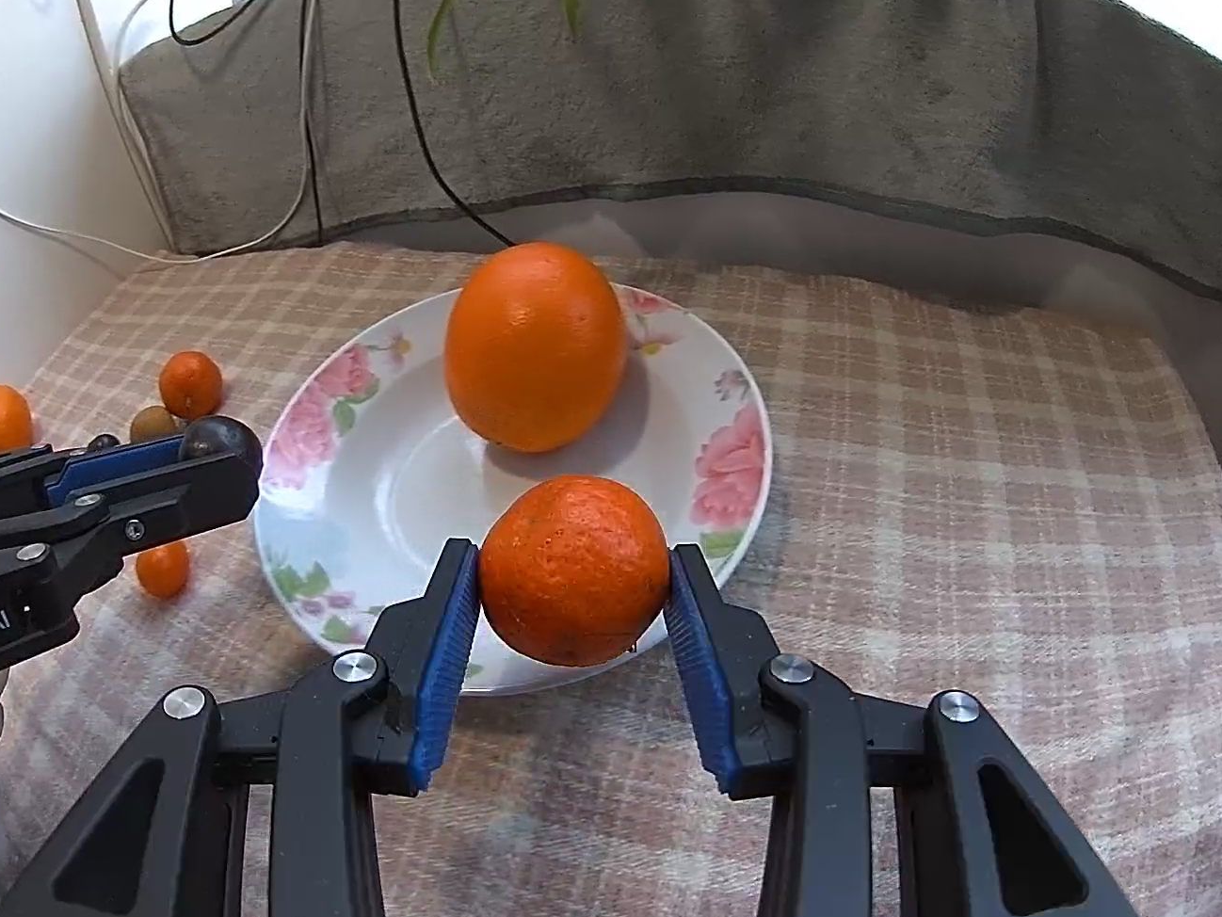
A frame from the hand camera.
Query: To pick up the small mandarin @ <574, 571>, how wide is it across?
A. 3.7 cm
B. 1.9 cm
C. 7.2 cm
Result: A
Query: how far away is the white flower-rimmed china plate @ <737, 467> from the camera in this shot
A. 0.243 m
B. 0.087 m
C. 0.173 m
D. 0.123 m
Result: C
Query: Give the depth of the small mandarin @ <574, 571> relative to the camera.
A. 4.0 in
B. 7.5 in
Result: A
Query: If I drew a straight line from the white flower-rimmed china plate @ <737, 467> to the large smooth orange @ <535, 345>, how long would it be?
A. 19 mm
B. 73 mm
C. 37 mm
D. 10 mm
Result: B
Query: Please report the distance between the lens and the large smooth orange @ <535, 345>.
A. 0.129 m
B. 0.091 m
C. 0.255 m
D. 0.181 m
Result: D
